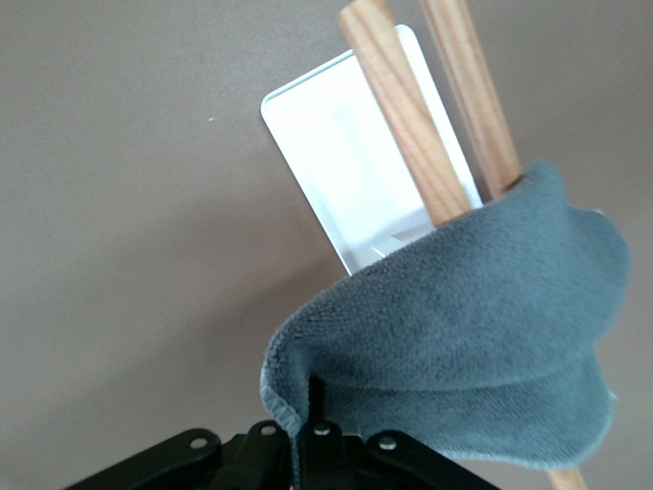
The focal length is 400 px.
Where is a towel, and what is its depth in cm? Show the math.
Location: (454, 344)
Endpoints: (324, 291), (612, 322)
Span in pixels = sqrt((612 - 324)**2 + (322 - 291)**2) = 290 px
Actual span ~ 10.8 cm
Depth = focal length * actual span / span in pixels = 400 * 10.8 / 290 = 14.9 cm
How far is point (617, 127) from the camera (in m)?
0.282
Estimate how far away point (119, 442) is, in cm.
27.8
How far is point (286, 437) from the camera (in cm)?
11.6
